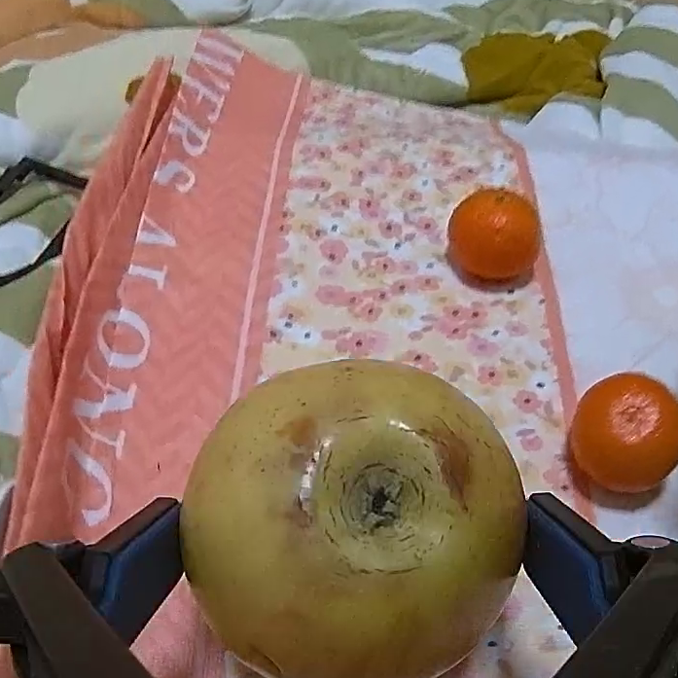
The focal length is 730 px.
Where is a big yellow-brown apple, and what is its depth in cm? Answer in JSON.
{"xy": [352, 502], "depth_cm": 11.8}
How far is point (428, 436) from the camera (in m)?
0.12
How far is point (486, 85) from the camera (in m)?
0.69
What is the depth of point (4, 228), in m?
0.57
